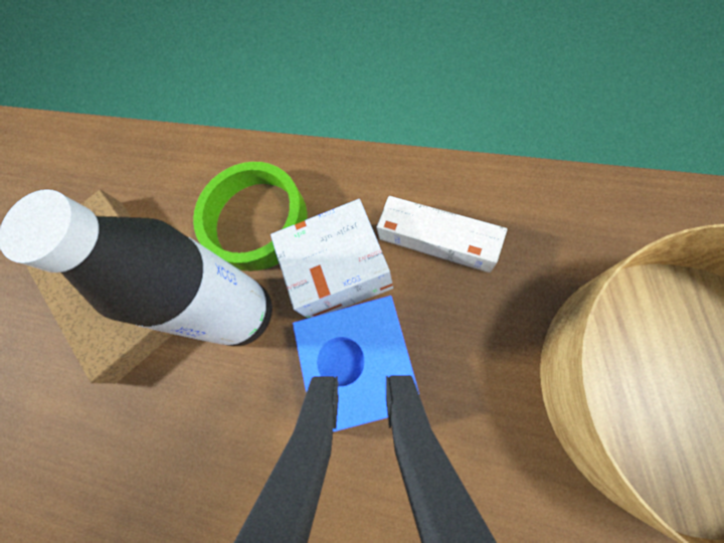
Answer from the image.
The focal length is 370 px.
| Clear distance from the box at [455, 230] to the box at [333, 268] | 0.005 metres |
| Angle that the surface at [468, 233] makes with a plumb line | 90° |
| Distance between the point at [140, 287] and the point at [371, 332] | 0.146 metres |
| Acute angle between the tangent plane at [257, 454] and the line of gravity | 90° |
